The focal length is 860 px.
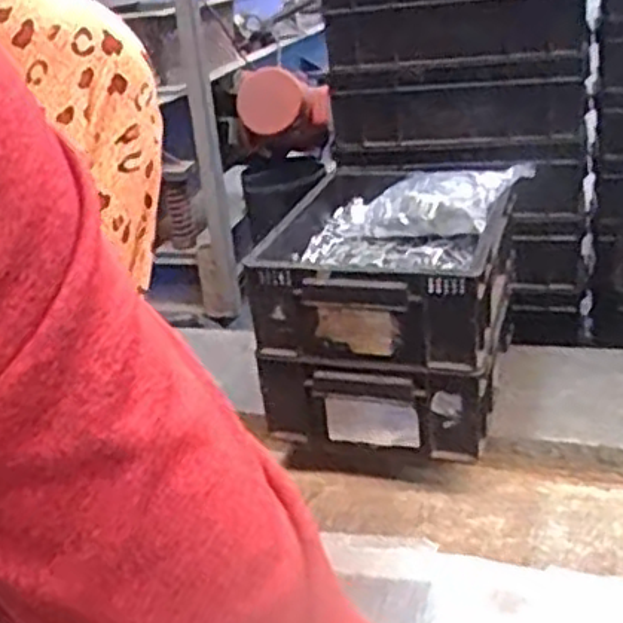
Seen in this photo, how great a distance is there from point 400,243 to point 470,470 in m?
0.27

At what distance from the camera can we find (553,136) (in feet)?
3.67

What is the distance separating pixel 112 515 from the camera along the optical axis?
187 mm

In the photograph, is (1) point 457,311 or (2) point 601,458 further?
(2) point 601,458

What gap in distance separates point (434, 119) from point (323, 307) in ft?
1.28

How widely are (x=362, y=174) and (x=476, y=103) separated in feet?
0.58

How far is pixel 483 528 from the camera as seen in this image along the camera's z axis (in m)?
0.92

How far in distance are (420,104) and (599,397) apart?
0.44m

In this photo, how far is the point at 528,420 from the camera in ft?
3.21

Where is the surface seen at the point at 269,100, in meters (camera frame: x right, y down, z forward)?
(-0.080, -0.403, 1.621)

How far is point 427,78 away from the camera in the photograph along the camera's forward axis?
45.40 inches

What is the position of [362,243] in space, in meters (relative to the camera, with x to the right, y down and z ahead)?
(0.059, -0.081, 1.019)

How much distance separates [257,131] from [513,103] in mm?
649

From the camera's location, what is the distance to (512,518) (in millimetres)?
922

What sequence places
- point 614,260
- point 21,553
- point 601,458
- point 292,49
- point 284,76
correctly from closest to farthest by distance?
point 21,553 → point 601,458 → point 614,260 → point 284,76 → point 292,49

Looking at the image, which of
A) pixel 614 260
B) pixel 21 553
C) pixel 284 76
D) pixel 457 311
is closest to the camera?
pixel 21 553

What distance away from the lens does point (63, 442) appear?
0.18 metres

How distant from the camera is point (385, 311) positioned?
863 millimetres

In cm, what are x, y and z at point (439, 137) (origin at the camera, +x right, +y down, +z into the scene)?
(16.8, -23.1, 114.1)

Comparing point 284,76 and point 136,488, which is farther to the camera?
point 284,76

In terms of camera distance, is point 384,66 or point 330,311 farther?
point 384,66

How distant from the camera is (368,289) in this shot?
2.822 feet

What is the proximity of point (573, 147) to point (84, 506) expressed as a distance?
3.427 ft
